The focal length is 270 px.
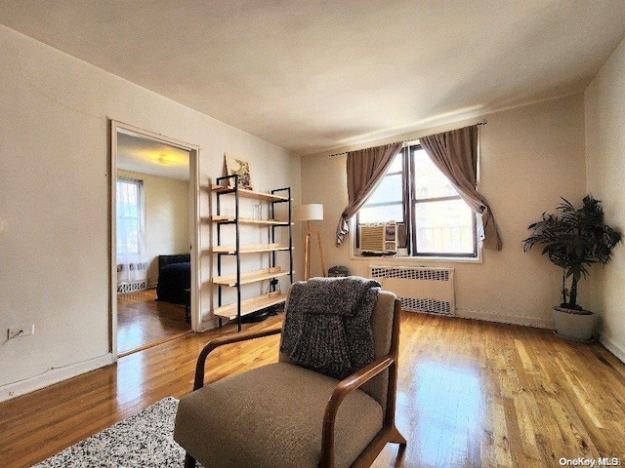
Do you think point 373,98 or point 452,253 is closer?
point 373,98

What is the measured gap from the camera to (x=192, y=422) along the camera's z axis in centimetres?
106

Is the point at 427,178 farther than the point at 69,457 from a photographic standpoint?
Yes

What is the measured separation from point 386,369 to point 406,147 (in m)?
3.56

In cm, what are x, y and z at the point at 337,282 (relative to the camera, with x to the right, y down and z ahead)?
(13, 26, 146)

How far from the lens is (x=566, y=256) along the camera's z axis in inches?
107

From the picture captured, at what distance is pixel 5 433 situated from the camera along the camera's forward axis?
5.09 feet

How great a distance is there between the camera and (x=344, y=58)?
91.2 inches

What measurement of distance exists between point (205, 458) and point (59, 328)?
1.98 meters

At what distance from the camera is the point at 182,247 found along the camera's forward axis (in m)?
6.79

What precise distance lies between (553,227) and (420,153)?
183cm

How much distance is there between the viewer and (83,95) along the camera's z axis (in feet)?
7.55

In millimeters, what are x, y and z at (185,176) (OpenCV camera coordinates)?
(-3016, -1352, 6438)

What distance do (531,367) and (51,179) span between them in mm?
4117

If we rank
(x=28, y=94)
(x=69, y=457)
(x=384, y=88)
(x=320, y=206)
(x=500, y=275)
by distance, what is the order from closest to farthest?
1. (x=69, y=457)
2. (x=28, y=94)
3. (x=384, y=88)
4. (x=500, y=275)
5. (x=320, y=206)

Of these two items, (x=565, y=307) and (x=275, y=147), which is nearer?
(x=565, y=307)

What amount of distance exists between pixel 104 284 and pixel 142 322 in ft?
4.61

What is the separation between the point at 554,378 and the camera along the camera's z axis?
79.7 inches

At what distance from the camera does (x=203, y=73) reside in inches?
98.0

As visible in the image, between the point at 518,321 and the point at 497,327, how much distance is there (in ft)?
0.97

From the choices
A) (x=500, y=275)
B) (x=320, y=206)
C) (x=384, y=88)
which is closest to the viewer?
(x=384, y=88)

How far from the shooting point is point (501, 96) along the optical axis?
117 inches

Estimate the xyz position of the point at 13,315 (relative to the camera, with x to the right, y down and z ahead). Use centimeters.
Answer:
(-214, 58, 194)
